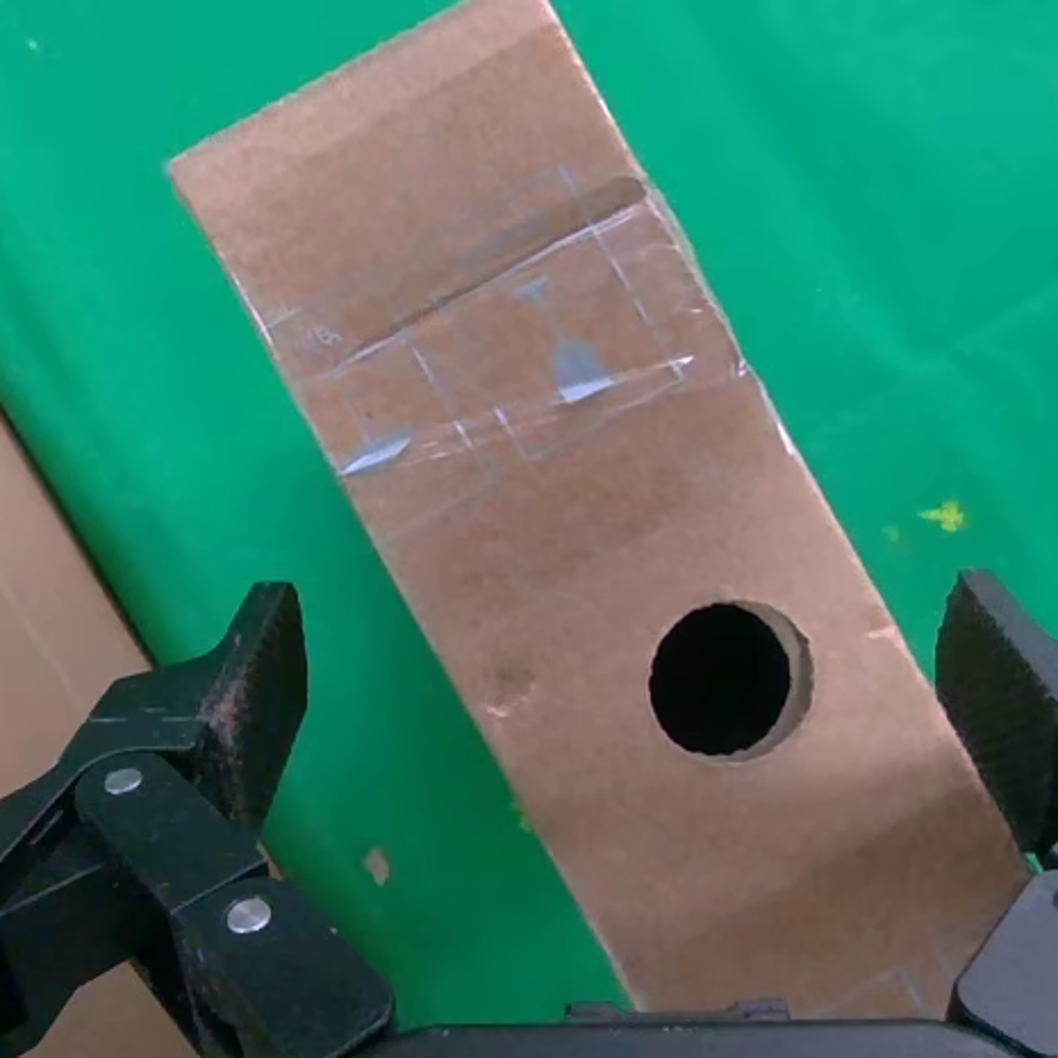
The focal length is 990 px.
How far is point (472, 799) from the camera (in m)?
0.371
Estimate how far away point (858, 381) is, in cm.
36.6
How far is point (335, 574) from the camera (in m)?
0.362
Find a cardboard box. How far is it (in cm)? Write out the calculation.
Location: (622, 563)
Edges: (439, 653), (797, 454)
Size in the image = √((797 − 439)² + (653 − 454)²) = 410 px
True size ≈ 6.3 cm
Depth = focal length × true size / size in the image = 990 × 6.3 / 410 = 15.2 cm
